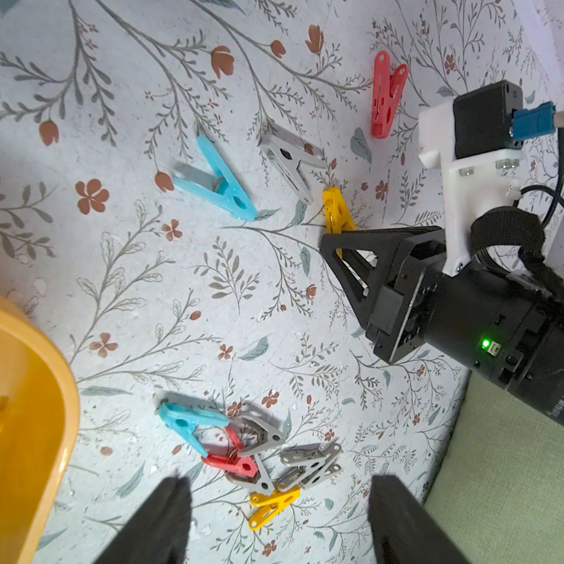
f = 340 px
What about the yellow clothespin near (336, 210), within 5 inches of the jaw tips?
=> No
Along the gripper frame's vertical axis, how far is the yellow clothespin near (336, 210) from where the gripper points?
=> Up by 0.9 inches
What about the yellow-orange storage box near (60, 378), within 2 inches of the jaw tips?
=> No
